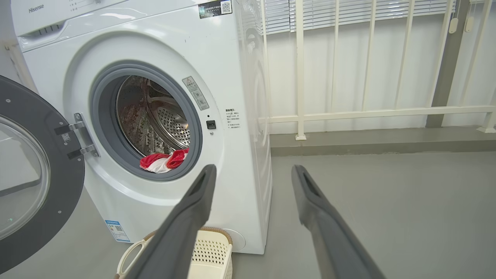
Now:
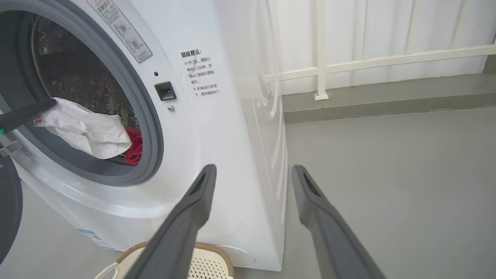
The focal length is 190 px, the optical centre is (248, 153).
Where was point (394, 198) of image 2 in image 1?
[348, 212]
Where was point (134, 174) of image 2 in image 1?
[173, 172]
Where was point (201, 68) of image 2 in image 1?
[233, 116]
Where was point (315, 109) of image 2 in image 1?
[295, 147]
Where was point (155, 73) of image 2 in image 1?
[208, 116]
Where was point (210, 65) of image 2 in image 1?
[237, 115]
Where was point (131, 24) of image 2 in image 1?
[202, 93]
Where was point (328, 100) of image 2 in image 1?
[306, 140]
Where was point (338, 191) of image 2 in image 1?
hidden
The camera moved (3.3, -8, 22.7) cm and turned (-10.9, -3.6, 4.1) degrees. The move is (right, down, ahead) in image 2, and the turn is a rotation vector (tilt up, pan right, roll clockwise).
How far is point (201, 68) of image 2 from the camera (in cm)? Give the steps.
Same point in image 1: (233, 116)
Lens distortion: small
Without the rotation = (233, 116) rotated by (10.9, 3.6, -4.1) degrees = (240, 78)
Parallax in x = 240 - 201 = 39 px
Pixels from centre = 240 - 248 = -8 px
Depth = (focal length * move right - pixels from centre * move ahead) / parallax = (190 * 3.3 - (-8) * 22.7) / 39 = (627 - (-181.6)) / 39 = 808.6 / 39 = 20.7 cm
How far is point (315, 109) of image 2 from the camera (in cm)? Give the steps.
Same point in image 1: (295, 147)
Lens distortion: small
Without the rotation = (295, 147) rotated by (10.9, 3.6, -4.1) degrees = (307, 106)
Parallax in x = 307 - 315 = -8 px, too small to triangulate
Depth by eye ≈ 105.5 cm
